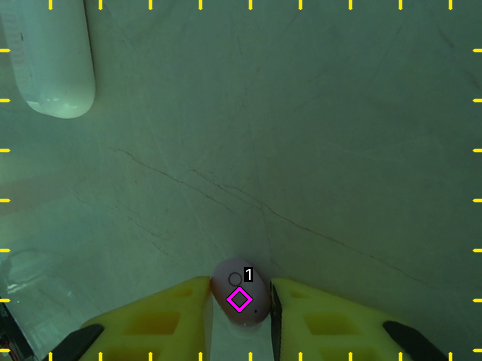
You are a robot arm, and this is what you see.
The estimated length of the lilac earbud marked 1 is 0.02 m.
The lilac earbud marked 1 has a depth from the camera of 0.09 m.
